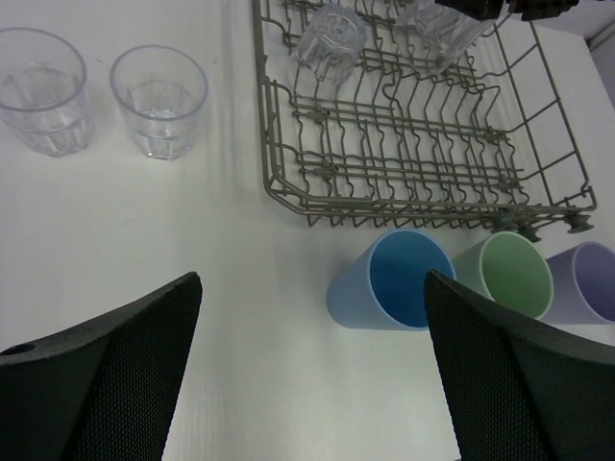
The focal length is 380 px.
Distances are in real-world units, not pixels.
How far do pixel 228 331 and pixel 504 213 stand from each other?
33.3cm

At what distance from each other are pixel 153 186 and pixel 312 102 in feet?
0.759

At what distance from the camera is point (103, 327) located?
0.298ft

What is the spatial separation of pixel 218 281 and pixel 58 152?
0.202 m

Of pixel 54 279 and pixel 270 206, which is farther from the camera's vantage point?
pixel 270 206

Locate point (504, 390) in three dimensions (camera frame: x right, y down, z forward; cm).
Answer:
(4.4, 3.6, 8.6)

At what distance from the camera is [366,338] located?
0.418 meters

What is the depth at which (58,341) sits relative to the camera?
82mm

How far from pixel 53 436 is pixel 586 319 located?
45.2 centimetres

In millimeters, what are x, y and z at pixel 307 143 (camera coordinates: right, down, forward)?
(-6, -111, 473)

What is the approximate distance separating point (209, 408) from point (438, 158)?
42.9 cm

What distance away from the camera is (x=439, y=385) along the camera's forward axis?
16.83 inches

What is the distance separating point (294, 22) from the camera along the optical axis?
53.1 cm

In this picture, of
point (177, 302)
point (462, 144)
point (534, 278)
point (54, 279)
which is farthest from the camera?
point (462, 144)

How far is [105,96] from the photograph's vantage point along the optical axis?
41.1 cm

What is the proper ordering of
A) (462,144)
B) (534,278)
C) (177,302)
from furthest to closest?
(462,144)
(534,278)
(177,302)

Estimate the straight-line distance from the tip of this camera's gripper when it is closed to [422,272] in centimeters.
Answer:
23.4

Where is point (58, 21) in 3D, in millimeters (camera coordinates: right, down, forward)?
(-287, -237, 420)

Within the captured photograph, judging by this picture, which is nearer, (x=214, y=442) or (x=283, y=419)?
(x=214, y=442)

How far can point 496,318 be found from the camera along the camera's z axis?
9.4 centimetres

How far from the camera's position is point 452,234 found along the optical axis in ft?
1.648

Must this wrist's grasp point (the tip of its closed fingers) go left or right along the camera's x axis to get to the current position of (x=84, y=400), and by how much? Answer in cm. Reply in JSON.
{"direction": "left", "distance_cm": 4.4}

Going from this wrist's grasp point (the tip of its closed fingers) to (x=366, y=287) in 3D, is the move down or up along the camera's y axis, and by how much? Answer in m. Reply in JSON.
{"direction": "down", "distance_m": 0.026}

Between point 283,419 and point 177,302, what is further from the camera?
point 283,419

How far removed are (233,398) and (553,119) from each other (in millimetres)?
689

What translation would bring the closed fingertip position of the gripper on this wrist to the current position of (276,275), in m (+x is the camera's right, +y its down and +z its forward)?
(-0.038, 0.028, 0.258)

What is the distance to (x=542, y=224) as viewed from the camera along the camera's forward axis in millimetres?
540
